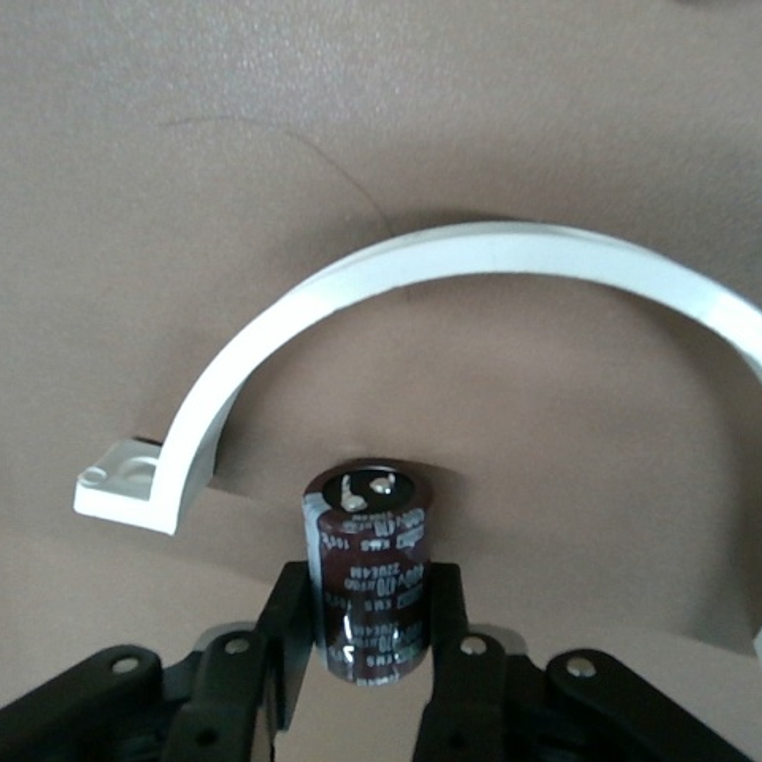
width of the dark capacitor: 27 millimetres
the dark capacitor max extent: 53 millimetres
